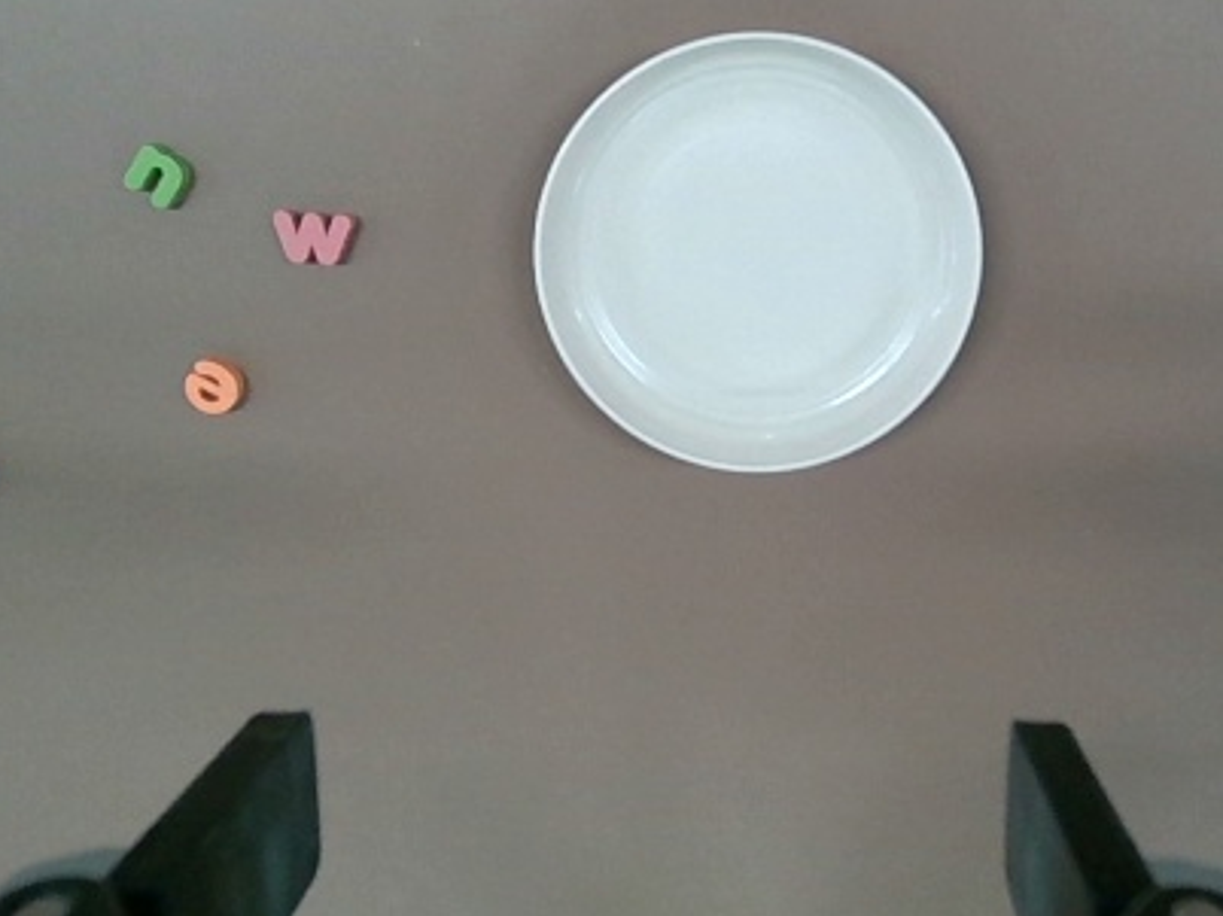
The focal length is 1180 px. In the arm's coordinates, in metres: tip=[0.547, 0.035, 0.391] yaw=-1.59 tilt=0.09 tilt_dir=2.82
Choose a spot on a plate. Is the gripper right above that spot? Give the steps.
Plate: at (759, 214)
Spot straight below the gripper: (741, 276)
Offset right in the image ≈ 0.008 m
Offset up in the image ≈ 0.028 m
Image right, in the arm's axes = (cos(yaw), sin(yaw)) = (cos(-1.59), sin(-1.59)) = (-0.019, -1.000)
Image up, in the arm's axes = (-sin(yaw), cos(yaw)) = (1.000, -0.019)
Move = offset right × image right + offset up × image up = 0.008 × (-0.019, -1.000) + 0.028 × (1.000, -0.019) = (0.028, -0.009) m
New position = tip + move = (0.547, 0.035) + (0.028, -0.009) = (0.575, 0.026) m
Length of the move = √(0.028² + (-0.009)²) = 0.029 m
Lined up (within 0.02 m)? 0.029 ≥ 0.02, so no
